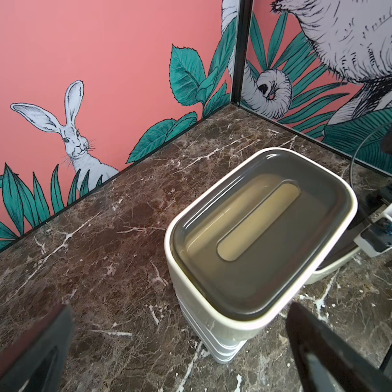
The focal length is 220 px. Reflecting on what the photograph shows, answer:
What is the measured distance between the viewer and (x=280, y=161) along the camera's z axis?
267mm

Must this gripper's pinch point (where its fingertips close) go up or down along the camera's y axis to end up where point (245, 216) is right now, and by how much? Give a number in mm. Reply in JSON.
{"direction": "up", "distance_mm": 28}

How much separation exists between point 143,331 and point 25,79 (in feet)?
1.795

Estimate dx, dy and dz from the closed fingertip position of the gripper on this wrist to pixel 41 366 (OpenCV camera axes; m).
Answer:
(-0.046, 0.009, -0.021)

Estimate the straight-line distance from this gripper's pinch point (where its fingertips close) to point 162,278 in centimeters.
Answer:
42.5

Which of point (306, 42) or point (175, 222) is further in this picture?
point (306, 42)

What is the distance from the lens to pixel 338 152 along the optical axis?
2.438 feet

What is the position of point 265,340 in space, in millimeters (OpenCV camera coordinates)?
(126, 250, 427)

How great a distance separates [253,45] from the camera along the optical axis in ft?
2.602

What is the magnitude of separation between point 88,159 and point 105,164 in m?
0.060

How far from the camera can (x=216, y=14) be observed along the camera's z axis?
68.6 cm

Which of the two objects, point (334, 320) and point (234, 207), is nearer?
point (234, 207)

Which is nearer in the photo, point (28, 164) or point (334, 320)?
point (334, 320)

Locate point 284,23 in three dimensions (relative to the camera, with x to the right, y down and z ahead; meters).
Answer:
(0.267, -0.496, 0.689)

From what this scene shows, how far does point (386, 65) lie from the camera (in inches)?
23.05

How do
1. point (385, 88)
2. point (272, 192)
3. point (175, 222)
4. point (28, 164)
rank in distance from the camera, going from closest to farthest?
1. point (175, 222)
2. point (272, 192)
3. point (28, 164)
4. point (385, 88)

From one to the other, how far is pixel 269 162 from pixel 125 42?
0.498 m

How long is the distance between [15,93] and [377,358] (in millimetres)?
832

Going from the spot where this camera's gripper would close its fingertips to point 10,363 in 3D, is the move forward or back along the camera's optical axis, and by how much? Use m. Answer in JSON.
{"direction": "back", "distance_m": 0.035}

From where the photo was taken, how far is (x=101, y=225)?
1.908ft

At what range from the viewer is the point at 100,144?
0.629 metres

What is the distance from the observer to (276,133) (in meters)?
0.787

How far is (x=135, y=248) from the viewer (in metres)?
0.542

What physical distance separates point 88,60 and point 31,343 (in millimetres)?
587

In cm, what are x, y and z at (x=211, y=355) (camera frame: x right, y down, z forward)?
(2.4, 26.8, 40.7)

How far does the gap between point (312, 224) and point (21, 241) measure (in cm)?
68.0

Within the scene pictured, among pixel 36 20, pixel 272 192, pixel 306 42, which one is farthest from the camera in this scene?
pixel 306 42
